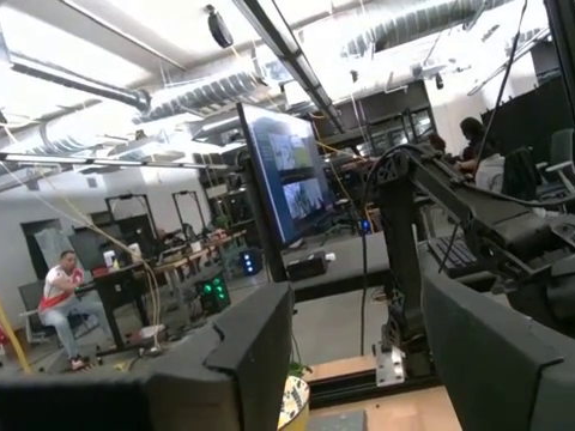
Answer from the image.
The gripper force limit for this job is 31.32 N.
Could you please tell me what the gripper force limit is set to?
31.32 N
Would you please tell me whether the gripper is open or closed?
The gripper is open.
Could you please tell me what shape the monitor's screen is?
Rectangular.
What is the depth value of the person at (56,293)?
4.6m
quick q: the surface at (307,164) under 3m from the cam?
Yes
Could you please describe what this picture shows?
It shows a tilted view of a busy workshop or lab with a monitor, a black robot arm, desks with equipment and a few seated people, seen past dark gripper fingers.
